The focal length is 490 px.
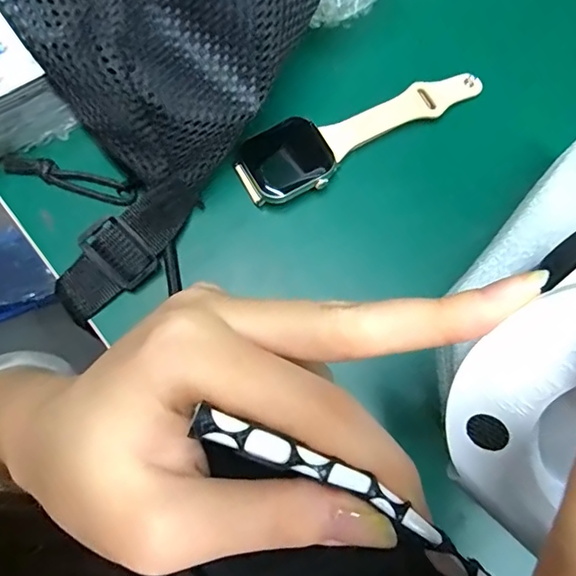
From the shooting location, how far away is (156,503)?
0.109m

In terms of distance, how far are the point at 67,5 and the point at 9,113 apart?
0.071 meters

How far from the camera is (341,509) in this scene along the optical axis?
110 mm

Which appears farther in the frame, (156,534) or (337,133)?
(337,133)

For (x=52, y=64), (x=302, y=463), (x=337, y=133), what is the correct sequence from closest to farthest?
(x=302, y=463)
(x=52, y=64)
(x=337, y=133)

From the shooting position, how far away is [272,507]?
111 mm

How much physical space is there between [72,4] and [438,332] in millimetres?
167

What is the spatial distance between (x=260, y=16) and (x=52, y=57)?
8.7 cm

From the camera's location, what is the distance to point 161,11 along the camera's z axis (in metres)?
0.185

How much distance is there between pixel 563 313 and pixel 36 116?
235 millimetres

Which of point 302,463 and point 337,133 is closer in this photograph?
point 302,463

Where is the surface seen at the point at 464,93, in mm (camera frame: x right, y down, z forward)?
(91, -100, 245)

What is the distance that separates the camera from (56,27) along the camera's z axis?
0.570ft

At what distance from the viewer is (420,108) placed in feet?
0.789

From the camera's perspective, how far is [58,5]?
0.170m

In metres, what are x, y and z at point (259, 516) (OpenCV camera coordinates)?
(-0.006, 0.051, 0.110)

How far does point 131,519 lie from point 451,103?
0.229 metres

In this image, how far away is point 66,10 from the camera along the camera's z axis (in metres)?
0.172

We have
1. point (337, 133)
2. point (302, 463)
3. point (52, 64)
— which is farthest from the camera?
point (337, 133)

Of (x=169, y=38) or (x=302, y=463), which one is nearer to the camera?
(x=302, y=463)

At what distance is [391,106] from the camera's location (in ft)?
0.789

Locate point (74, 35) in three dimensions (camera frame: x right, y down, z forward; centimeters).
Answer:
(-7.6, -9.0, 17.6)

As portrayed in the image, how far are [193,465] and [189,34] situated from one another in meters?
0.160
